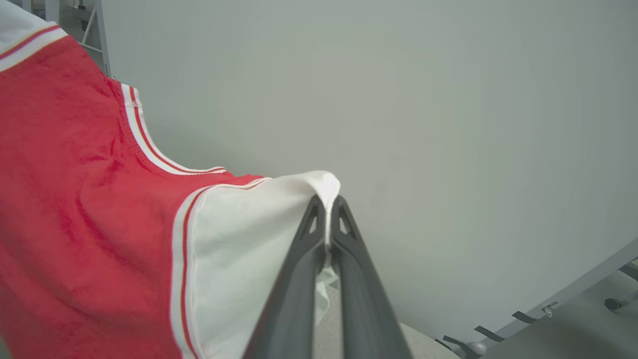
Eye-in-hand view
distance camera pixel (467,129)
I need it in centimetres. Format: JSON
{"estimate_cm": 37.1}
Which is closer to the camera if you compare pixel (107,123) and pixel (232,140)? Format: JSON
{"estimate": "pixel (107,123)"}
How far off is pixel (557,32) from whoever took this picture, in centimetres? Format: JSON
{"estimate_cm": 28.1}
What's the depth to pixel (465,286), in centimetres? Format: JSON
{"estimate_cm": 50.8}
